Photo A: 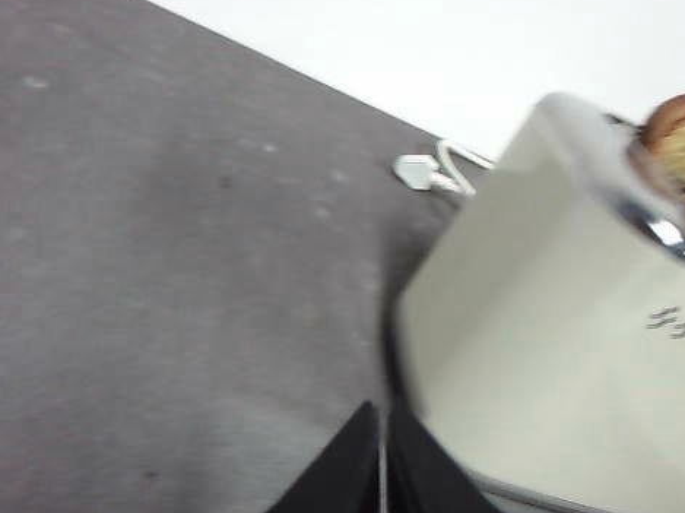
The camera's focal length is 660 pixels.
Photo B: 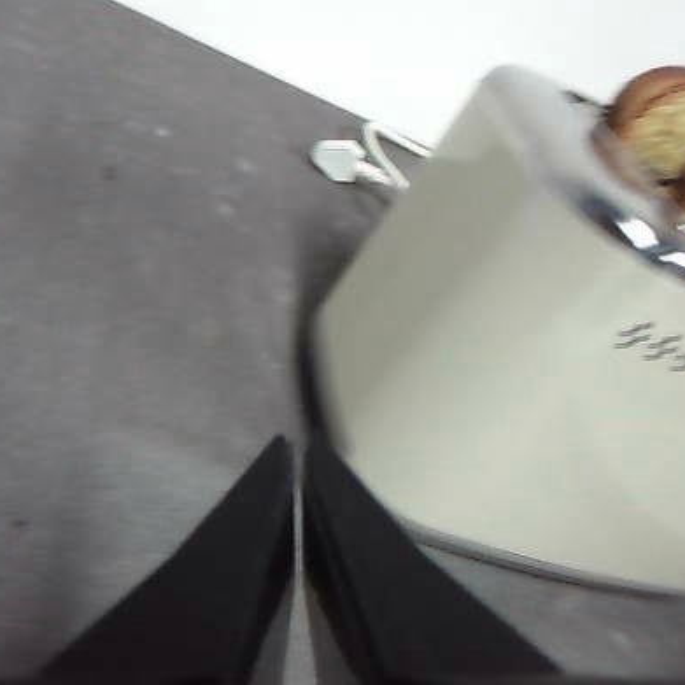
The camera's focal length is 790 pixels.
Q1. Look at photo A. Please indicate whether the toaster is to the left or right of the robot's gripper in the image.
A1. right

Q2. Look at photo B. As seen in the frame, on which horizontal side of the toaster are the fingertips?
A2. left

